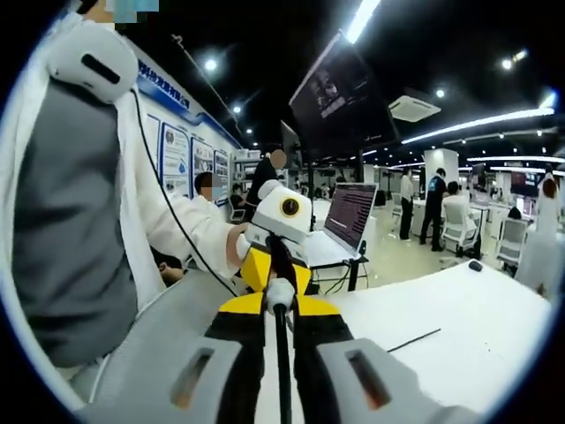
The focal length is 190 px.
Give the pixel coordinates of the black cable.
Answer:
(282, 370)

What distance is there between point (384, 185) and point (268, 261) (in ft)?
20.008

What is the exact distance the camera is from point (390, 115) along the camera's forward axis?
365mm

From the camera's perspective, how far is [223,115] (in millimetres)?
3487

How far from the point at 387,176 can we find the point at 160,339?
6216 mm

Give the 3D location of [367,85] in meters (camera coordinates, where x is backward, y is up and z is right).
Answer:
(-0.377, 0.344, 0.229)

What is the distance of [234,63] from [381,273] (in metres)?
3.702

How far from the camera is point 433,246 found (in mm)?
2563

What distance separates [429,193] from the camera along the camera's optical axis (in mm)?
2615

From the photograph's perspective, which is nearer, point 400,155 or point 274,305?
point 274,305

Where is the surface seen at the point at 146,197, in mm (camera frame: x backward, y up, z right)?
(-275, 28, -249)

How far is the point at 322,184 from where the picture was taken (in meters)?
4.744

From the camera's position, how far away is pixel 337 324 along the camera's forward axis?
0.072 m

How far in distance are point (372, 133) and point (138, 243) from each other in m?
0.588

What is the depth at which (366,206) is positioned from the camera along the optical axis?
0.564m

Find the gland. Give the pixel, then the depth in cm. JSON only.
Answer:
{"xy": [280, 295], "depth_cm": 11.5}

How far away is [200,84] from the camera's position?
7.730 feet

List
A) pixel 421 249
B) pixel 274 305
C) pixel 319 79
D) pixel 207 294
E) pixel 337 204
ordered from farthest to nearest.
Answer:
1. pixel 421 249
2. pixel 337 204
3. pixel 319 79
4. pixel 207 294
5. pixel 274 305

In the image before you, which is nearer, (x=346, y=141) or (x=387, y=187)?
(x=346, y=141)
